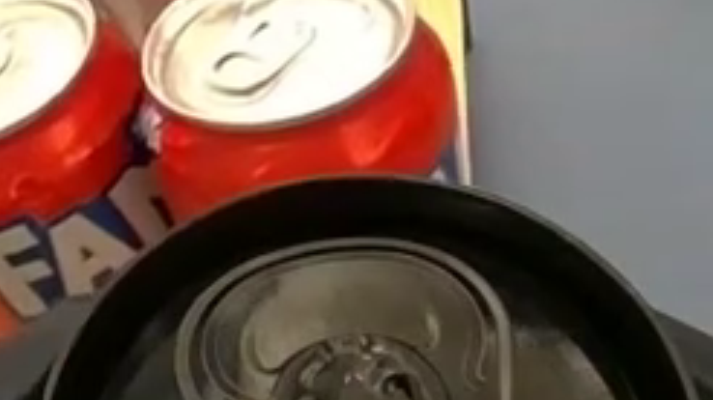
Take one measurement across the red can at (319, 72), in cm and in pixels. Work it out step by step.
Actual size ≈ 5.8 cm
Opposite edges: (151, 98), (446, 53)
Size in pixels = √((446 - 151)² + (98 - 53)²) = 298 px
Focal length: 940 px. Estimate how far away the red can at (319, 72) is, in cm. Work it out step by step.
Distance from the camera = focal length × actual size / size in pixels = 940 × 5.8 / 298 = 18.3 cm
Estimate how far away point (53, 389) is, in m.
0.083
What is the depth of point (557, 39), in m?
0.441
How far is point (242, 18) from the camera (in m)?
0.186
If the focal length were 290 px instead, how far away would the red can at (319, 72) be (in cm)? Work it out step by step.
Distance from the camera = focal length × actual size / size in pixels = 290 × 5.8 / 298 = 5.6 cm
